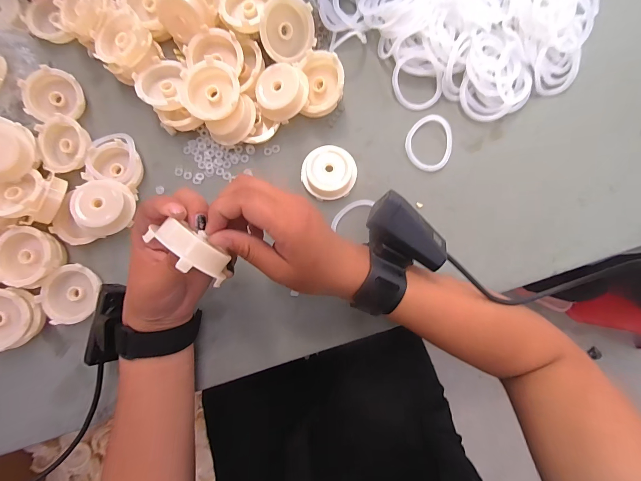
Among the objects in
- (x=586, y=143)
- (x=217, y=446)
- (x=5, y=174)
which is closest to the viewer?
(x=5, y=174)

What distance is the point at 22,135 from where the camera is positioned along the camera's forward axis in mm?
309

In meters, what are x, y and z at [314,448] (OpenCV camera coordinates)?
(-0.007, 0.259, 0.376)

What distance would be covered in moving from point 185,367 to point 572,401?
31.9cm

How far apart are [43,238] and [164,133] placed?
162mm

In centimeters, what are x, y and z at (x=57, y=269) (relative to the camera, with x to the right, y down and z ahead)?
(-27.2, 3.0, 31.2)

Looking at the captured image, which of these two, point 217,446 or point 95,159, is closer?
point 95,159

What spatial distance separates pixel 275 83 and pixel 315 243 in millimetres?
196

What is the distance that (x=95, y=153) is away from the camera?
327 mm

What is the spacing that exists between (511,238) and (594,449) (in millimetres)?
193

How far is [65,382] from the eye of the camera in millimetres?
312

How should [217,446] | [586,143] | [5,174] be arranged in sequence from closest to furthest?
1. [5,174]
2. [586,143]
3. [217,446]

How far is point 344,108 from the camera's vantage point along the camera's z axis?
0.338 m

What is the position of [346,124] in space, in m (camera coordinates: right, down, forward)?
(0.029, -0.130, 0.339)

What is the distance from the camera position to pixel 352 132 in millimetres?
338

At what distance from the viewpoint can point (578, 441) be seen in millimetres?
206

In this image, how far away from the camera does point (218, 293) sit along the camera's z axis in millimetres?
322

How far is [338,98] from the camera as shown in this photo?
1.026ft

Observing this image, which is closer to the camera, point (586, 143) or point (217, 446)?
point (586, 143)

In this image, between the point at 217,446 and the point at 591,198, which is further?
the point at 217,446

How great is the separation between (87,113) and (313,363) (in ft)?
1.359

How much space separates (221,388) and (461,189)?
0.440 meters

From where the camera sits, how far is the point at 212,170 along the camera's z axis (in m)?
0.336
